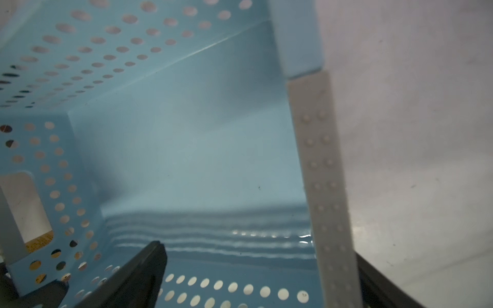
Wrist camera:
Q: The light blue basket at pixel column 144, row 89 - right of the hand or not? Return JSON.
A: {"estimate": false}
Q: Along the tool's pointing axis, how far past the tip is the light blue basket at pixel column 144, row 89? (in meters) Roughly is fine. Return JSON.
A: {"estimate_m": 0.11}
